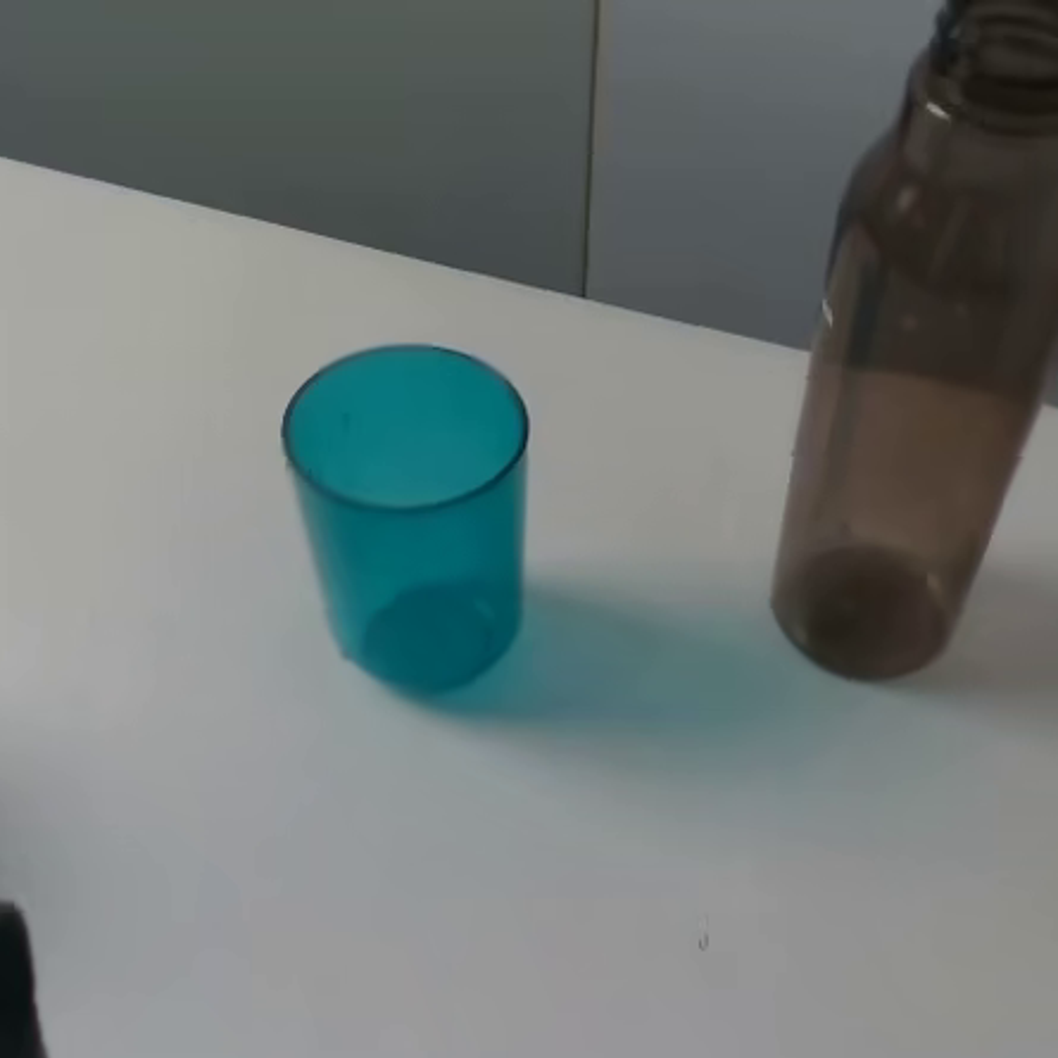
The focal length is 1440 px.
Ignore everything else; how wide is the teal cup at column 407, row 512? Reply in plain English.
A grasp on the teal cup at column 407, row 512 requires a jaw opening of about 0.065 m.
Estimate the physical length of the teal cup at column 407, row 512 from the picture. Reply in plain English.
The maximum extent of the teal cup at column 407, row 512 is roughly 0.113 m.
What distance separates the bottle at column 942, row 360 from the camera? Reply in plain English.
The bottle at column 942, row 360 appears at a camera distance of 0.357 m.
